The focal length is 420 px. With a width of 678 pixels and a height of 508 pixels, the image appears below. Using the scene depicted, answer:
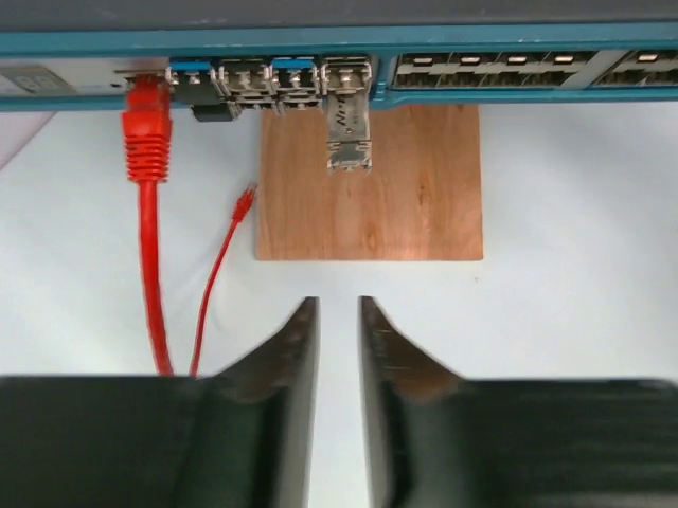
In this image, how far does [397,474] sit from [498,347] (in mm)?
372

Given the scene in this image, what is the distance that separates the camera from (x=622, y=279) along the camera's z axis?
0.401 m

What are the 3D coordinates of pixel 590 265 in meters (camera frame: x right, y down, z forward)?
(0.243, 0.008, 0.403)

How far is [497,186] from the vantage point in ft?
1.353

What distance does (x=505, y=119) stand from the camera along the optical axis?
41.7cm

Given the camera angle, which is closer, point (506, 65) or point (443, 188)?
point (506, 65)

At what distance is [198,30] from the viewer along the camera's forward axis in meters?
0.109

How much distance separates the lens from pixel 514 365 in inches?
15.69

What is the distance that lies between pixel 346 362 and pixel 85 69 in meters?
0.332

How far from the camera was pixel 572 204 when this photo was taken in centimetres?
40.8

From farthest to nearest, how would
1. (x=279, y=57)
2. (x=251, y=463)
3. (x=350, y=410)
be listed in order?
(x=350, y=410), (x=279, y=57), (x=251, y=463)

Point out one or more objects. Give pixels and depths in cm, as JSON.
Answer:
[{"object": "wooden board", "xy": [371, 201], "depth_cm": 40.5}, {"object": "metal module", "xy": [349, 133], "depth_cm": 13.0}, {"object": "red plug", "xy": [145, 115], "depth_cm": 13.0}, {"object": "switch", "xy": [350, 42], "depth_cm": 10.9}]

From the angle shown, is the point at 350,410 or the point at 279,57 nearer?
the point at 279,57

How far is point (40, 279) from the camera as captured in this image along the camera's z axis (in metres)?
0.423

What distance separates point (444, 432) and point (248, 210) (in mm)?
396

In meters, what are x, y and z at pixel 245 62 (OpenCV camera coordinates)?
(-0.028, -0.055, 0.116)

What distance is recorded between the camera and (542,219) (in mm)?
408

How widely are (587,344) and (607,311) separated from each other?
1.49 inches
